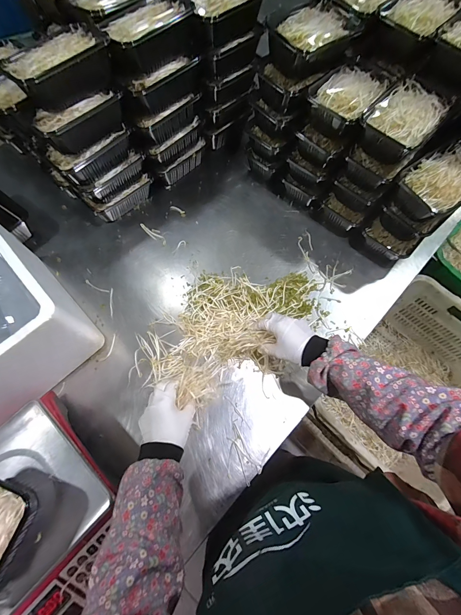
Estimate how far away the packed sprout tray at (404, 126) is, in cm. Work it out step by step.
Endpoints: (434, 92), (371, 155)
Actual span ≈ 17.4 cm
Span in the image = √((434 − 371)² + (155 − 92)²) = 89 px
Focal length ≈ 290 px
Depth = focal length × actual span ÷ span in the image = 290 × 17.4 ÷ 89 = 56.7 cm
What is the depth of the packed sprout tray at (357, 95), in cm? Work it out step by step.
Endpoints: (376, 66), (322, 133)
Actual span ≈ 17.6 cm
Span in the image = √((376 − 322)² + (133 − 66)²) = 86 px
Depth = focal length × actual span ÷ span in the image = 290 × 17.6 ÷ 86 = 59.3 cm
